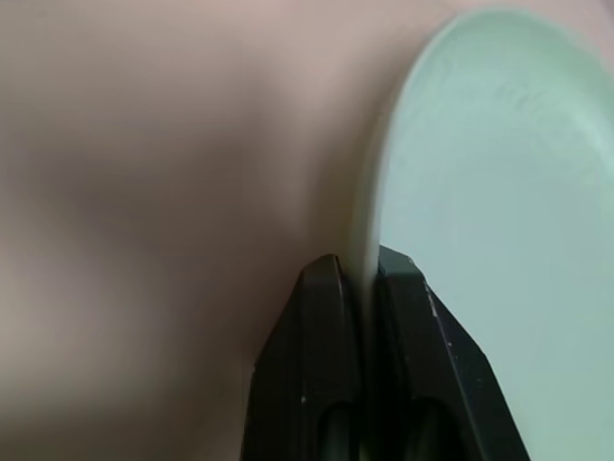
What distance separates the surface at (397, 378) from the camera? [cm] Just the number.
6.2
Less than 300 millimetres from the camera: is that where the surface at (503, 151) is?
Yes
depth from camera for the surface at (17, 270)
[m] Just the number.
0.078
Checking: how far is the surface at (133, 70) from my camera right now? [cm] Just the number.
10.0
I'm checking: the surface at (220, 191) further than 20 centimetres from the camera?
No
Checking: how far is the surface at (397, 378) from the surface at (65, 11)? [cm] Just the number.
9.9
